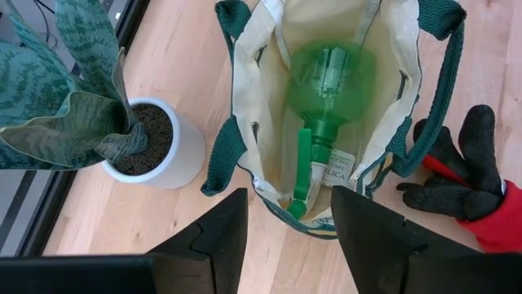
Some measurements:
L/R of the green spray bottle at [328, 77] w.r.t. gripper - right
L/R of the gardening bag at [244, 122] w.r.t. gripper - left
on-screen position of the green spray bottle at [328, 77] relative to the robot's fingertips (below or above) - above
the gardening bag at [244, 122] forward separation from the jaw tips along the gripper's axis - 3.3in
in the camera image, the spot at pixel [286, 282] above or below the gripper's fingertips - below
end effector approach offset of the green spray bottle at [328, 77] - 6.5in
